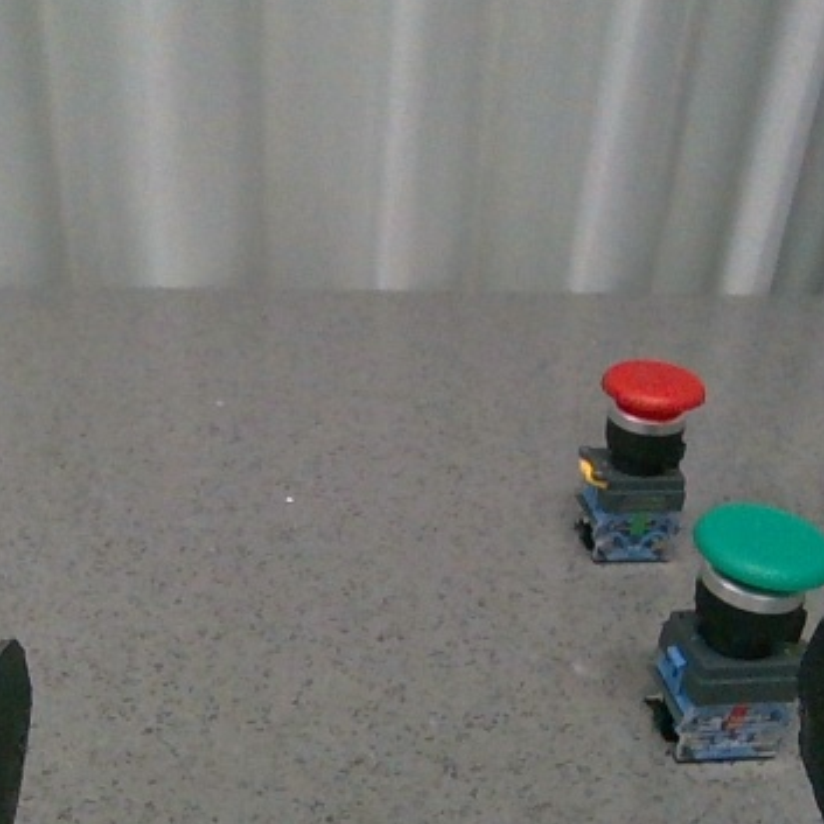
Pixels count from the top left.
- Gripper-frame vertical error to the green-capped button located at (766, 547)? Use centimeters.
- down by 8.2 centimeters
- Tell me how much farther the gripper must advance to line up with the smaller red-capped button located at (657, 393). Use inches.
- around 9.2 inches
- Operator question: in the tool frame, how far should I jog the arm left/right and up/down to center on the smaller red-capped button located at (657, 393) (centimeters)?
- right by 11.8 centimeters, down by 8.2 centimeters
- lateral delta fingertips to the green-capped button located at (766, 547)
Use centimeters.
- right by 11.7 centimeters
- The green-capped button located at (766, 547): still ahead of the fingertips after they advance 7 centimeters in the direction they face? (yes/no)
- yes
